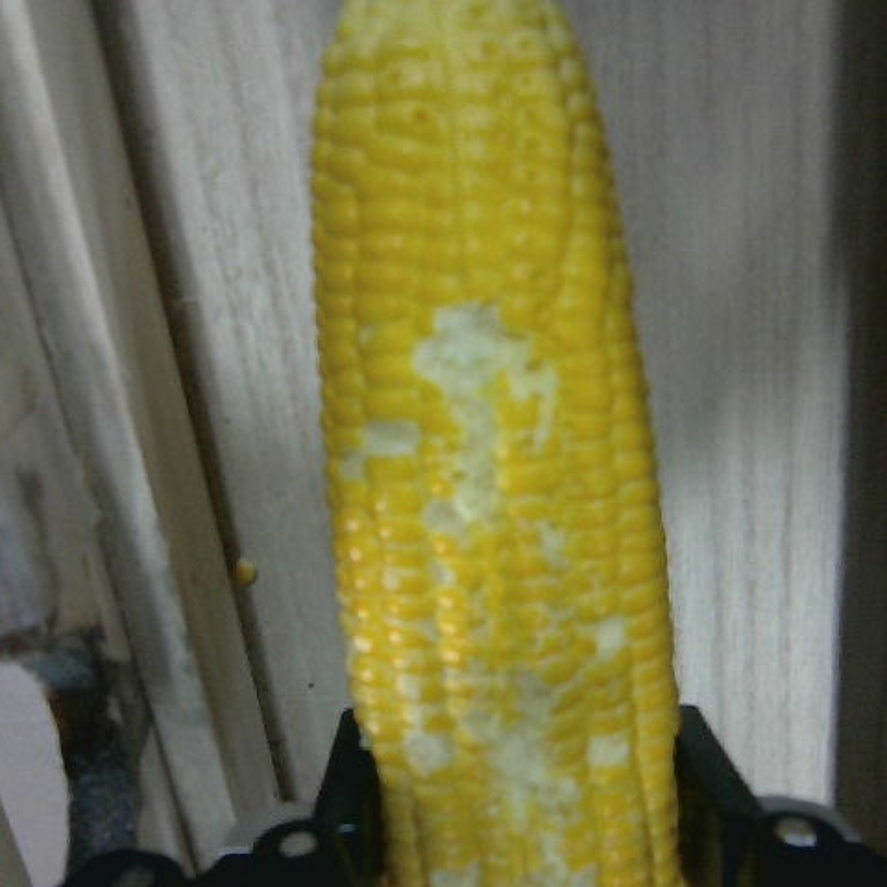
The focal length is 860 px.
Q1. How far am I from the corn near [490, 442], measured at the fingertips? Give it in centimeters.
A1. About 7.3 centimeters.

